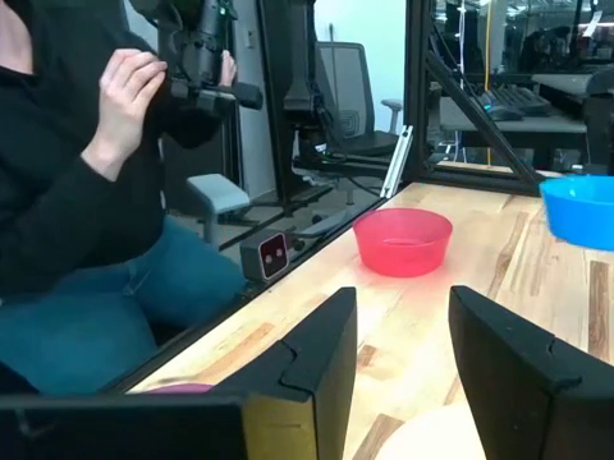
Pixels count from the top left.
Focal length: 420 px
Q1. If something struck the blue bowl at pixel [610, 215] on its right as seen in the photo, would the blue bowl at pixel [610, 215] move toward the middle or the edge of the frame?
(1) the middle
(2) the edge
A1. 1

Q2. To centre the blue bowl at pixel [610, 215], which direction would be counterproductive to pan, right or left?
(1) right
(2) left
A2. 2

